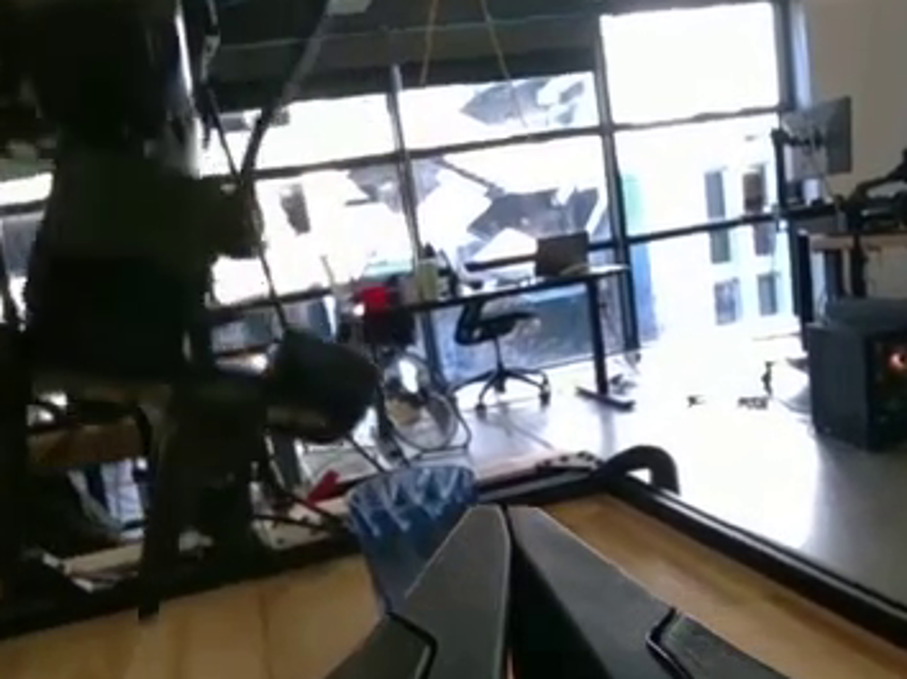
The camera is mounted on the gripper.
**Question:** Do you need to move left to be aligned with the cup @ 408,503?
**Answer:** Yep

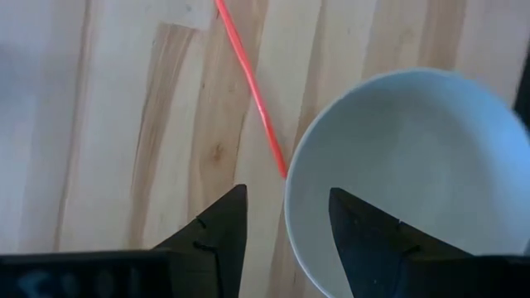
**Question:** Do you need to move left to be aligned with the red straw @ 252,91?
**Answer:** Yep

